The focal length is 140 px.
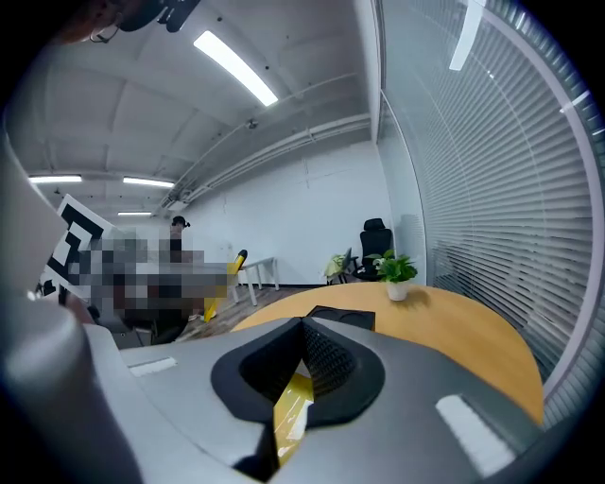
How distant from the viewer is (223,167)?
3.346m

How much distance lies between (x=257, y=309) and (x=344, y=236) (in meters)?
1.965

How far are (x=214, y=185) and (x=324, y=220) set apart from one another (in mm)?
2981

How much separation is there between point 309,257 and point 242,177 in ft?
8.723

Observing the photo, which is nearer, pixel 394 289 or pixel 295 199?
pixel 394 289

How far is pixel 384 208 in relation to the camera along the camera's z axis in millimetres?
2196

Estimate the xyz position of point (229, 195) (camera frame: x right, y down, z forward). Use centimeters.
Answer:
(-201.6, -130.2, 355.8)

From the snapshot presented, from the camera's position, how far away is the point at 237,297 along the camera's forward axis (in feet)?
8.510

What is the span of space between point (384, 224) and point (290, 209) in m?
1.810

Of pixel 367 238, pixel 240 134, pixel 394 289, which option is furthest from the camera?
pixel 240 134

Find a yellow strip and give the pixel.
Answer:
(290, 411)

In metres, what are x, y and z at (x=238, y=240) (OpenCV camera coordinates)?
(-1.672, -0.052, 3.540)

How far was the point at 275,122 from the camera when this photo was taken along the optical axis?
92.24 inches

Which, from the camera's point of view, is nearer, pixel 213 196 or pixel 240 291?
pixel 240 291

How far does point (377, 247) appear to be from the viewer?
210.3cm

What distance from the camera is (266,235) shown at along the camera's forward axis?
3197mm

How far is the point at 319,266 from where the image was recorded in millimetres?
2788

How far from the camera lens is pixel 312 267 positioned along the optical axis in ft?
9.341
